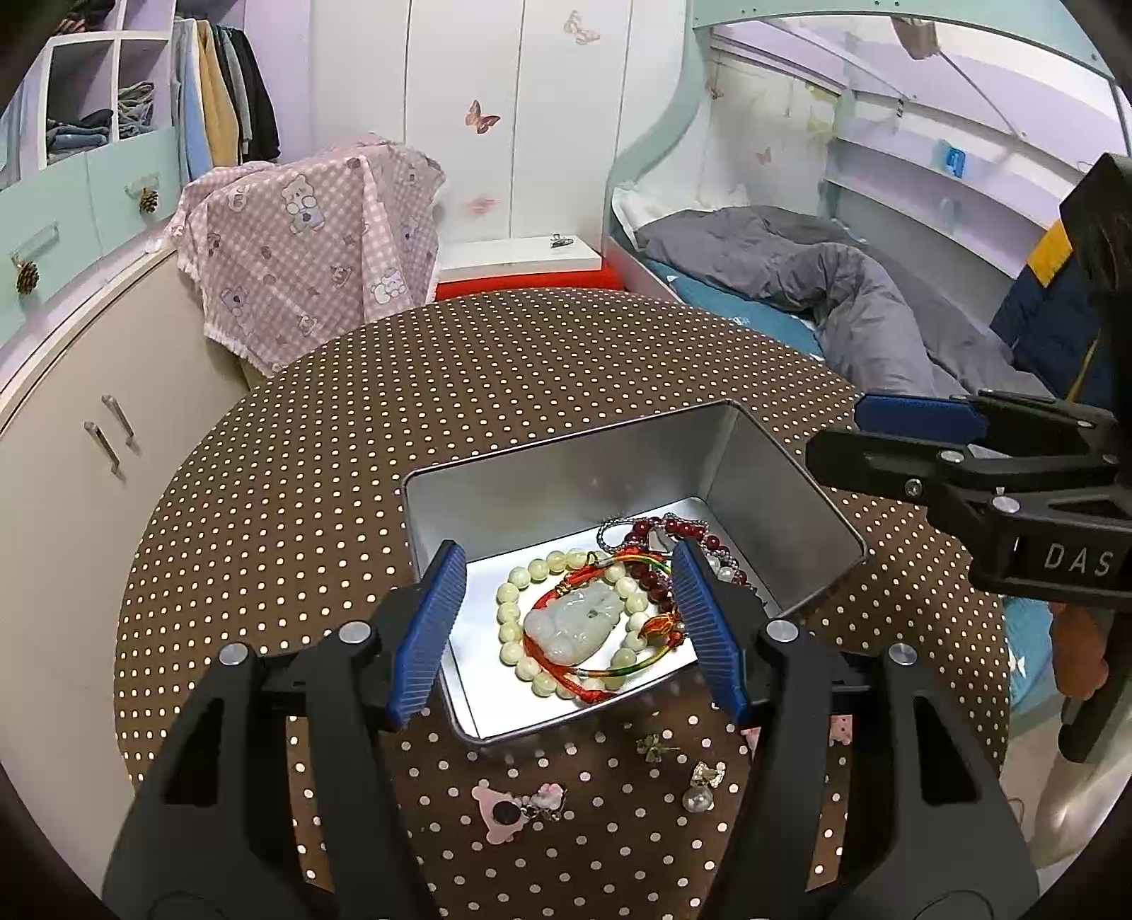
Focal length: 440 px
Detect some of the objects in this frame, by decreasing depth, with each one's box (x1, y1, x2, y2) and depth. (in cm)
- pink checkered cloth: [166, 135, 445, 376]; 73.4 cm
- gray blanket: [636, 207, 1049, 398]; 69.9 cm
- gray metal box: [403, 401, 867, 746]; 20.2 cm
- pearl earring: [682, 761, 725, 814]; 11.3 cm

